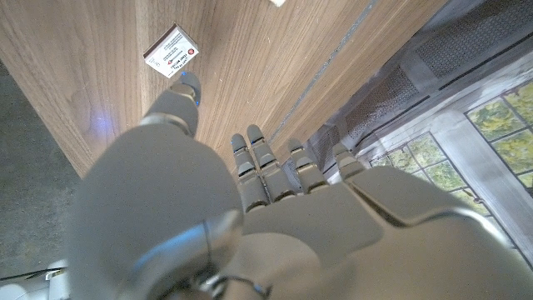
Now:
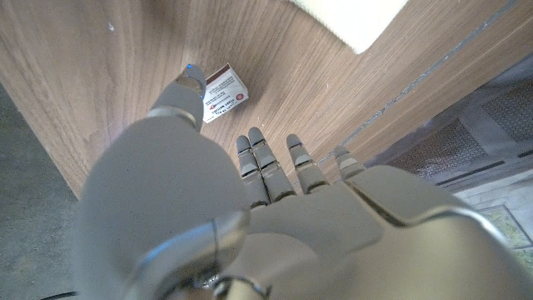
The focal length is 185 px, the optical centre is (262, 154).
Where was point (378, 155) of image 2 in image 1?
[342, 107]
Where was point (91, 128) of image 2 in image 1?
[71, 88]
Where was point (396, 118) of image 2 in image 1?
[345, 69]
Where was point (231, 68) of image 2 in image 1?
[178, 26]
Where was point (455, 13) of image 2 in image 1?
out of view
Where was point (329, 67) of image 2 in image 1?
[265, 21]
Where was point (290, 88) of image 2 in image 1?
[235, 43]
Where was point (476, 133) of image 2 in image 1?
[411, 75]
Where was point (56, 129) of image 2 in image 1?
[42, 90]
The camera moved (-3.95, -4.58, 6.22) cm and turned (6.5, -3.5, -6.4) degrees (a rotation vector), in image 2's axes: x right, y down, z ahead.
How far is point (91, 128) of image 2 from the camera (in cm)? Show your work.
Match in image 1: (71, 88)
Lens distortion: small, but non-square pixels can throw off triangulation
Depth by eye ≈ 17.5 cm
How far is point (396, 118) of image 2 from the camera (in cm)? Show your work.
Match in image 1: (345, 69)
Lens distortion: small, but non-square pixels can throw off triangulation
Depth by eye ≈ 40.9 cm
